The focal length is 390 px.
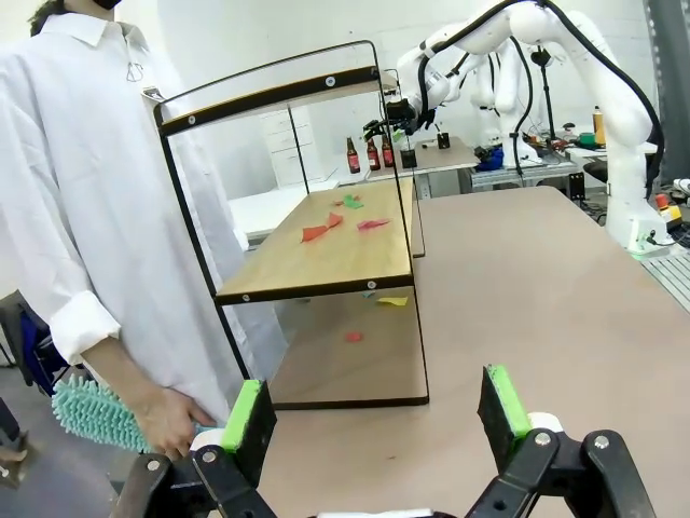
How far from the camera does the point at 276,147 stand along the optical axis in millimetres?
2161

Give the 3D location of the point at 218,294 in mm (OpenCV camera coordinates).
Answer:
(-136, 30, 392)

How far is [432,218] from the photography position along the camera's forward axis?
957 mm

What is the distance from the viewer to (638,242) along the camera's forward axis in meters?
0.820

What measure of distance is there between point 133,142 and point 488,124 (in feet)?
8.220

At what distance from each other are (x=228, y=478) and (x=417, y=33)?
3.577 meters

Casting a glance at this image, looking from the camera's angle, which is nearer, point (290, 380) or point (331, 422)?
point (331, 422)

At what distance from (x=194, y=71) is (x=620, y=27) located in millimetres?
3738

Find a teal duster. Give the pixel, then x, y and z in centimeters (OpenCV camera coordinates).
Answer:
(98, 414), at (-40.2, 24.0, 50.5)

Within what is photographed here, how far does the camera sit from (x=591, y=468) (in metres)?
0.078

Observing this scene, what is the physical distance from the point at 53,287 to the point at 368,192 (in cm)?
49.7

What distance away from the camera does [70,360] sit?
415 mm

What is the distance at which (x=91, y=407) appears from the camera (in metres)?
0.504

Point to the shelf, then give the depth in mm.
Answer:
[325,254], 430 mm

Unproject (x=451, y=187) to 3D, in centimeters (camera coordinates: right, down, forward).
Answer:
(91.5, -70.0, 340.6)

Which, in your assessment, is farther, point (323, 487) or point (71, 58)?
point (71, 58)

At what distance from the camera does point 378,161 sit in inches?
89.38

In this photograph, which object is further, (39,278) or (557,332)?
(557,332)

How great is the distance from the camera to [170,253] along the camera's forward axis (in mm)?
510
